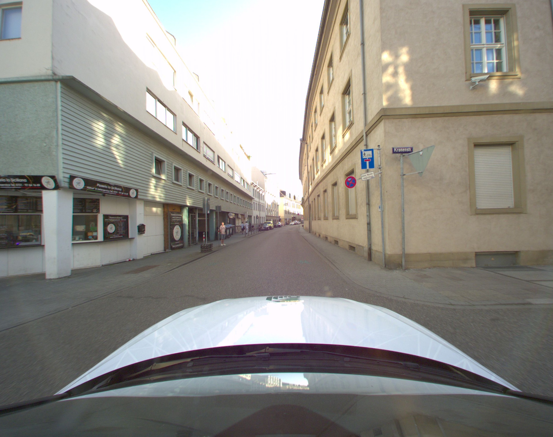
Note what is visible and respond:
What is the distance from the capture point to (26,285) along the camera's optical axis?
605cm

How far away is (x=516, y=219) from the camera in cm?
648

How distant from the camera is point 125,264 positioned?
29.5ft

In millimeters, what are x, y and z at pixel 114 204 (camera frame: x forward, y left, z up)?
(9256, 7437, 555)

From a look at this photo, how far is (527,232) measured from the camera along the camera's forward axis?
6474 mm

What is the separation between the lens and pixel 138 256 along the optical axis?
10187 mm

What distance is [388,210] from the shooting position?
258 inches

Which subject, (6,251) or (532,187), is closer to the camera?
(532,187)

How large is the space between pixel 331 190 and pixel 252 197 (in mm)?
27671

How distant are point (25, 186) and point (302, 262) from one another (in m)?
9.53

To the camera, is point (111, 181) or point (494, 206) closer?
point (494, 206)

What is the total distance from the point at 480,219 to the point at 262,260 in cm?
754

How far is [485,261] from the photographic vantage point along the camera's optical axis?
21.7 ft

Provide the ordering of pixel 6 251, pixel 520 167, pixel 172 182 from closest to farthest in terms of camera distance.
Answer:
pixel 520 167 → pixel 6 251 → pixel 172 182

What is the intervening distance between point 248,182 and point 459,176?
118ft

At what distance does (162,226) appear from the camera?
12808mm

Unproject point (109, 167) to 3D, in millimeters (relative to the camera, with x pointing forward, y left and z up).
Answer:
(8345, 6900, 1977)

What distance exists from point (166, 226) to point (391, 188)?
12.6 metres

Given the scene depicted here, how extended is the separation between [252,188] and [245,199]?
9.40 m

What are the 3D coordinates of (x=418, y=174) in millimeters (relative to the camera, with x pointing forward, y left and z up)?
(6504, -4342, 1338)

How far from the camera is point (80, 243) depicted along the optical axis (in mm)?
8050

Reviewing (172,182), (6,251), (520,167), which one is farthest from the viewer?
(172,182)

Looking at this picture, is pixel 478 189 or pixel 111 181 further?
pixel 111 181
